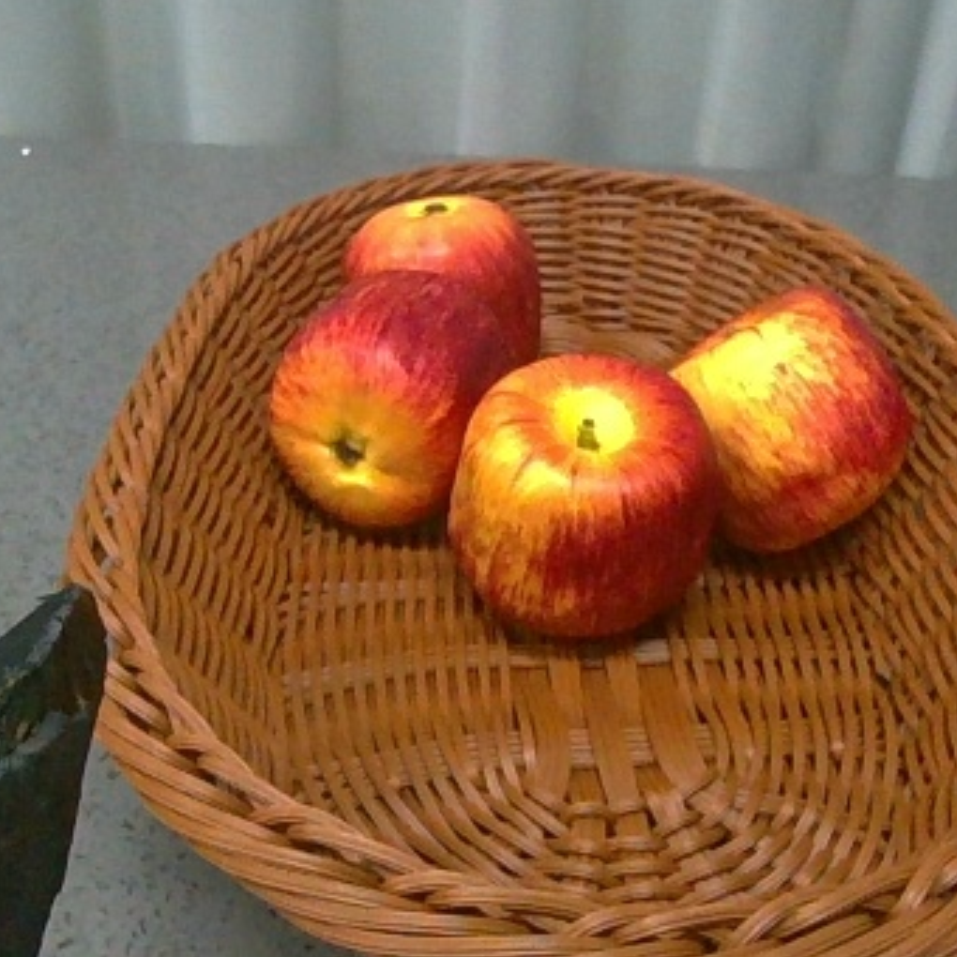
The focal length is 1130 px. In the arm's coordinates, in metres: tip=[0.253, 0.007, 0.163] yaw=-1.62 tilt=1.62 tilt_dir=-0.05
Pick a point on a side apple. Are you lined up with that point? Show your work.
Side apple: at (384, 372)
Where the gripper would land, going straight down: below the image
Offset right in the image ≈ -0.025 m
Offset up in the image ≈ 0.185 m
Image right, in the arm's axes = (cos(yaw), sin(yaw)) = (cos(-1.62), sin(-1.62)) = (-0.049, -0.999)
Image up, in the arm's axes = (-sin(yaw), cos(yaw)) = (0.999, -0.049)
Move = offset right * image right + offset up * image up = -0.025 * (-0.049, -0.999) + 0.185 * (0.999, -0.049) = (0.186, 0.016) m
New position = tip + move = (0.253, 0.007) + (0.186, 0.016) = (0.439, 0.023) m
Distance to move = sqrt(0.186^2 + 0.016^2) = 0.187 m
Lined up (within 0.02 m)? 0.187 >= 0.02, so no
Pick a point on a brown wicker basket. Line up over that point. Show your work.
Brown wicker basket: at (772, 809)
Where the gripper would land, going straight down: below the image
Offset right in the image ≈ 0.066 m
Offset up in the image ≈ 0.096 m
Image right, in the arm's axes = (cos(yaw), sin(yaw)) = (cos(-1.62), sin(-1.62)) = (-0.049, -0.999)
Image up, in the arm's axes = (-sin(yaw), cos(yaw)) = (0.999, -0.049)
Move = offset right * image right + offset up * image up = 0.066 * (-0.049, -0.999) + 0.096 * (0.999, -0.049) = (0.093, -0.071) m
New position = tip + move = (0.253, 0.007) + (0.093, -0.071) = (0.346, -0.064) m
Distance to move = sqrt(0.093^2 + (-0.071)^2) = 0.117 m
Lined up before the move (within 0.02 m)? 0.117 >= 0.02, so no
